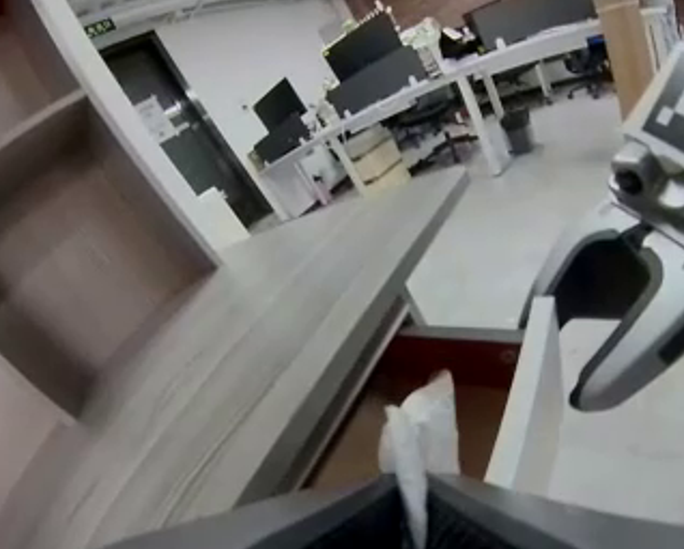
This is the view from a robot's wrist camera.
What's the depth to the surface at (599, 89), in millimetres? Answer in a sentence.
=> In this image, the depth of the surface at (599, 89) is roughly 2590 mm.
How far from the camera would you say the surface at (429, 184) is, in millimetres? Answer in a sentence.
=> The surface at (429, 184) sits 229 mm from the camera.
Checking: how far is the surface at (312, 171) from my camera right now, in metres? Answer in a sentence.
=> From where the picture was taken, the surface at (312, 171) is about 3.830 m away.
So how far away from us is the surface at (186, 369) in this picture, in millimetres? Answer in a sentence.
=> Looking through the camera, the surface at (186, 369) is about 198 mm away.
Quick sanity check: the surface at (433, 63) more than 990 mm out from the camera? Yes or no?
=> Yes
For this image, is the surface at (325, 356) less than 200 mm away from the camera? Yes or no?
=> Yes
